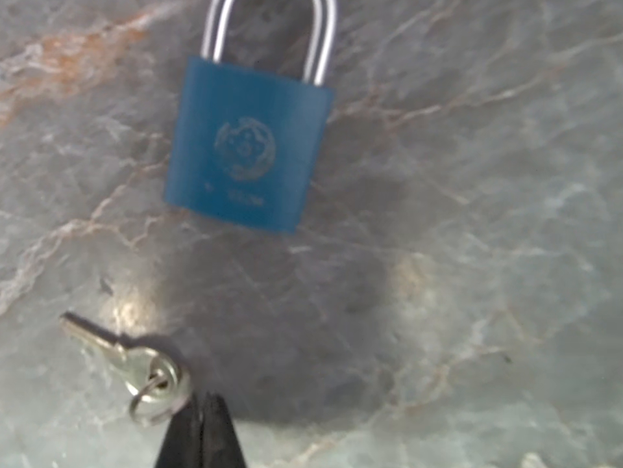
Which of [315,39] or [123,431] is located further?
[123,431]

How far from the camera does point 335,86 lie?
3.11 inches

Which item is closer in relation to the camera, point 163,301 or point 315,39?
point 315,39

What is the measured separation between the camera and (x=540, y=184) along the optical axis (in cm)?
8.9

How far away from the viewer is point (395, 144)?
8.4cm

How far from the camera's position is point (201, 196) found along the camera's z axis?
74 mm

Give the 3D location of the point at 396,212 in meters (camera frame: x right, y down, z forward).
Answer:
(0.015, -0.004, 0.089)

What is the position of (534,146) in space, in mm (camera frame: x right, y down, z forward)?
(37, -15, 86)

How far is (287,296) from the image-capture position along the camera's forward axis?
9.4 centimetres

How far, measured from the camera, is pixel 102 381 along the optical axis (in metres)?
0.100

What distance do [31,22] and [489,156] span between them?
8.7 centimetres

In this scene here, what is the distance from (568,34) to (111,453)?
12.5 centimetres

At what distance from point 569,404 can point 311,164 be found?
0.071 m

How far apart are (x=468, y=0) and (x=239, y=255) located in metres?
0.058

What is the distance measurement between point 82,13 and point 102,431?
0.092 m

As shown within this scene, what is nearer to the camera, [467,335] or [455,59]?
[455,59]

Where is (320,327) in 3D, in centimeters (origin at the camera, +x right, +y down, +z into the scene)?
(0.1, 1.8, 9.7)

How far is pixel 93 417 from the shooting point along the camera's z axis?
10.4 cm

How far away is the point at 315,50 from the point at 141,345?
0.070 meters

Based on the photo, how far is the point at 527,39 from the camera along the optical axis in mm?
79

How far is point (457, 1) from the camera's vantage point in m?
0.076
